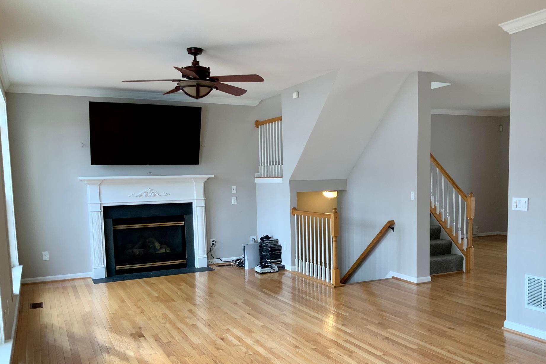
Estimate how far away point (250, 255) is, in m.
8.120
